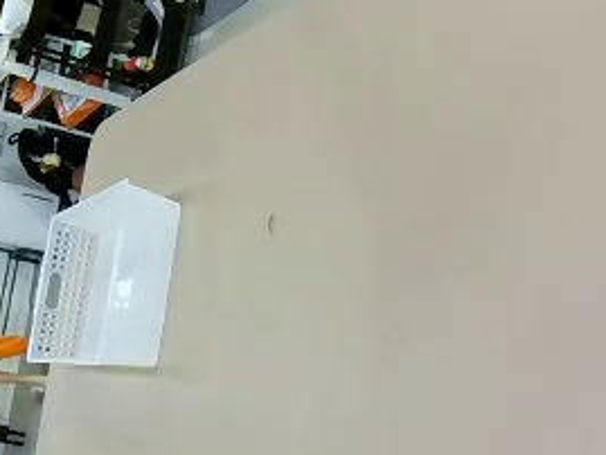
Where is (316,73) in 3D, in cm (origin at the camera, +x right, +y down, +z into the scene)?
(1.5, -14.5, 76.2)

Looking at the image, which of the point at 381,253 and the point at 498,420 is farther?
the point at 381,253

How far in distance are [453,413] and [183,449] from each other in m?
0.369

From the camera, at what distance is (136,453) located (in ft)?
2.904

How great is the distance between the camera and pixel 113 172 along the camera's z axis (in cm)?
115.4

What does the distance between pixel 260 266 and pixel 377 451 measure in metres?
0.247

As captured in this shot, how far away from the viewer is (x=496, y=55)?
566 mm

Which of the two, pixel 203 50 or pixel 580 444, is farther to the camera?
pixel 203 50

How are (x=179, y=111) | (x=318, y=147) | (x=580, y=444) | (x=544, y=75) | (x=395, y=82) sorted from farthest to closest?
(x=179, y=111) > (x=318, y=147) > (x=395, y=82) > (x=544, y=75) > (x=580, y=444)

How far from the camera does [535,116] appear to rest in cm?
52.4

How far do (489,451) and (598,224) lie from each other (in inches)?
5.97

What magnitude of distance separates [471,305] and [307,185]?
243mm

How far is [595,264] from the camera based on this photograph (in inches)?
17.96

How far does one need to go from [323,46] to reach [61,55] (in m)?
2.620

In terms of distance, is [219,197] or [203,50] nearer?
[219,197]

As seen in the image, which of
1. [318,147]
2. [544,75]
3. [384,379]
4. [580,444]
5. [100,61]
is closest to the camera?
[580,444]

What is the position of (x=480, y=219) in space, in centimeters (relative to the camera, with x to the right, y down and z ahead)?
(12.0, -0.7, 54.5)

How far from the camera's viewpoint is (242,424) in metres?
0.719

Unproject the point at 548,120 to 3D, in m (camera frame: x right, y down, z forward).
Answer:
(0.159, -0.071, 0.513)

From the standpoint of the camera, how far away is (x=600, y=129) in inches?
18.75

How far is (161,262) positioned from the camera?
903 mm

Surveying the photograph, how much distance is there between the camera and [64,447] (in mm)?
1084

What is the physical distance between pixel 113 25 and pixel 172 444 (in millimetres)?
2594
